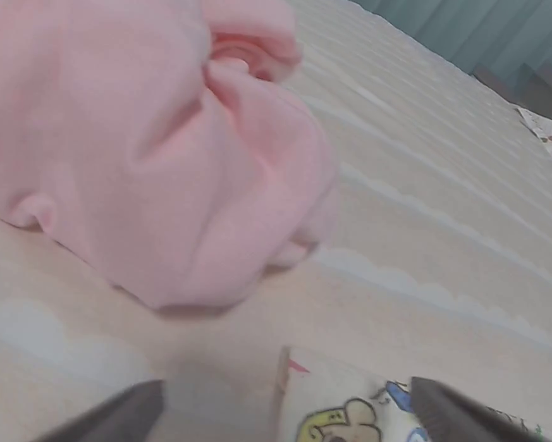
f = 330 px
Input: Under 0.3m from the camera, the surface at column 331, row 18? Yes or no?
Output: No.
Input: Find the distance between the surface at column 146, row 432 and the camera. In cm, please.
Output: The surface at column 146, row 432 sits about 8.2cm away.
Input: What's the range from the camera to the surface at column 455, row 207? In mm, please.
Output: About 251mm.
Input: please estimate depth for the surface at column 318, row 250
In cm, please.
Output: That's 15.6cm.
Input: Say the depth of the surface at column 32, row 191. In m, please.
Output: Maybe 0.095m.
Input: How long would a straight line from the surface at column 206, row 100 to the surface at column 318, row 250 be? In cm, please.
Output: They're about 9.3cm apart.
